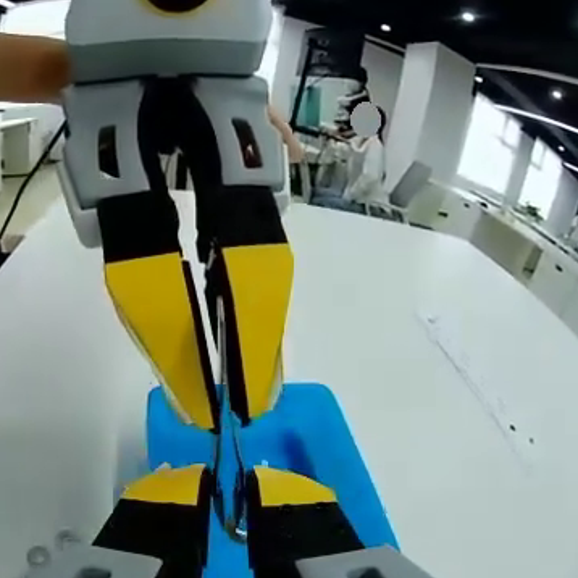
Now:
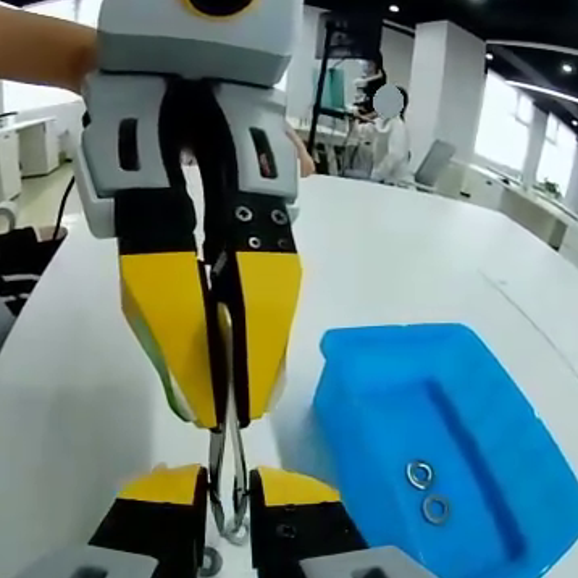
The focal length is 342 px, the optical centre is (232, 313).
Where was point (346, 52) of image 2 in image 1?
[326, 70]
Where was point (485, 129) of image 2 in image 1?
[469, 152]
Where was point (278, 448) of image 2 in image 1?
[114, 480]
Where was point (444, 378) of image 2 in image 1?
[303, 434]
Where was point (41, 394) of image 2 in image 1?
out of view
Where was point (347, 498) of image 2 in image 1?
hidden
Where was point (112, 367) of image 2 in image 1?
[4, 393]
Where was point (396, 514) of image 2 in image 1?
hidden
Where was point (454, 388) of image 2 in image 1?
[311, 445]
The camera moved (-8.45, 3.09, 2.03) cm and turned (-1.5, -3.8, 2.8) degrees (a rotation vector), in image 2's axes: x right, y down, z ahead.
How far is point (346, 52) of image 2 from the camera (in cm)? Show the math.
Match in image 1: (326, 70)
Lens distortion: too large to triangulate
Estimated depth: about 142.3 cm
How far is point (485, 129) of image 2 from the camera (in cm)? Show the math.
Match in image 1: (469, 152)
Lens distortion: too large to triangulate
Estimated depth: about 330.9 cm
